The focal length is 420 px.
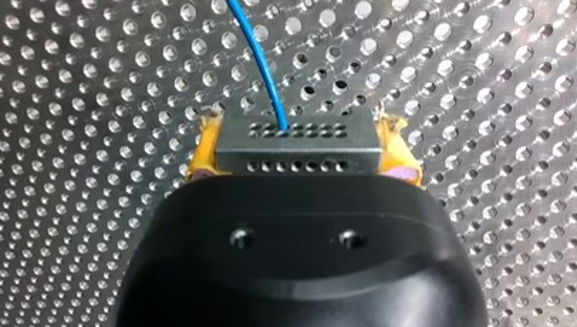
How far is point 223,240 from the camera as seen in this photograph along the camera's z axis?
77 millimetres

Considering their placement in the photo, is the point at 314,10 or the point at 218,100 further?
the point at 218,100

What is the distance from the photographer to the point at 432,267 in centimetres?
7.4

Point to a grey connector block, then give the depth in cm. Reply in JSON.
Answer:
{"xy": [296, 145], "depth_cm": 11.7}

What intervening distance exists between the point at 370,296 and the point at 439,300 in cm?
1.3

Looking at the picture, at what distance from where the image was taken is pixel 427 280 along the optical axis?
0.072m

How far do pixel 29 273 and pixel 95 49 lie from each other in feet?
0.787

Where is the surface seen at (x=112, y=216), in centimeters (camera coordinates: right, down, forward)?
(-14.1, 4.3, 34.1)

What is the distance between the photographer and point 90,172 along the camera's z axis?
32.4 centimetres

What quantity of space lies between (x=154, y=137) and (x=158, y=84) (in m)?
0.040

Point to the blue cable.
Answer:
(262, 57)

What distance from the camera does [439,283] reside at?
7.3cm

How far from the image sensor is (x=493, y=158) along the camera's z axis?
0.264m

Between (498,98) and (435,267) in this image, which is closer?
(435,267)

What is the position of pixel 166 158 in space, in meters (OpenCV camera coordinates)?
(-0.088, -0.004, 0.308)

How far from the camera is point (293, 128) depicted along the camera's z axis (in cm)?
12.6

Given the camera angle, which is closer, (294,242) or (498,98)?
(294,242)

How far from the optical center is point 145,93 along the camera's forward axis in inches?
11.16

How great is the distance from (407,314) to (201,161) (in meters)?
0.072
